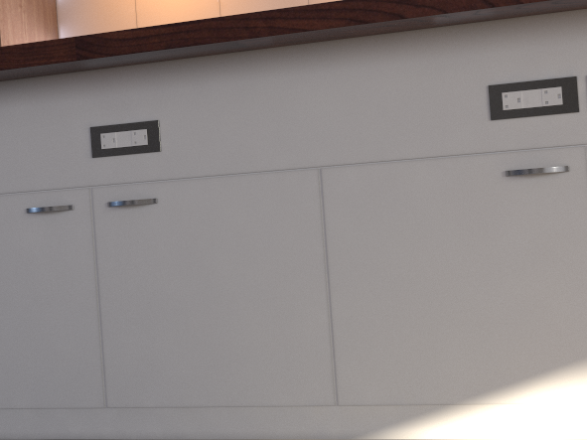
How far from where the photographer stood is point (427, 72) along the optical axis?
171cm

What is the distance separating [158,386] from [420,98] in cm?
82

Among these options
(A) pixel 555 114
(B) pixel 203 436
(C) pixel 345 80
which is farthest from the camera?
(B) pixel 203 436

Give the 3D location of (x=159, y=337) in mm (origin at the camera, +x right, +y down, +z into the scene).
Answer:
(-286, 250, 1888)

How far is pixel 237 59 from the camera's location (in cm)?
182

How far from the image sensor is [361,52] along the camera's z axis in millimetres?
1744

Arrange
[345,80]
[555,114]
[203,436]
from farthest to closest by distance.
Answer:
[203,436] > [345,80] > [555,114]

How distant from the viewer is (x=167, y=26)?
173 cm

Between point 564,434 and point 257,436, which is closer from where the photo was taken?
point 564,434

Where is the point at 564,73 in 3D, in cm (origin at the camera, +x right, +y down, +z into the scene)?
(51, -27, 164)

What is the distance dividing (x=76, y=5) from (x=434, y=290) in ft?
12.2

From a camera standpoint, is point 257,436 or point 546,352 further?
point 257,436

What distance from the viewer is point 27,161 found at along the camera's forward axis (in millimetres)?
1963

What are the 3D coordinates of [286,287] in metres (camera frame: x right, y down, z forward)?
(-0.01, 0.14, 1.80)

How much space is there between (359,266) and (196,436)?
1.67 ft

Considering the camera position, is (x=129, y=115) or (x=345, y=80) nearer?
(x=345, y=80)

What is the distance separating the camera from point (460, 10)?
1.57m

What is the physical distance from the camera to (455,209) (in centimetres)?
170

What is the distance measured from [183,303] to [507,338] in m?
0.67

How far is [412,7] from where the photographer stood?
1594mm

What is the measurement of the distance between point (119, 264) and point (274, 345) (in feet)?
1.26

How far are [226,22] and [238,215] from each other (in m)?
0.40

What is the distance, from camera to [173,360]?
6.17ft
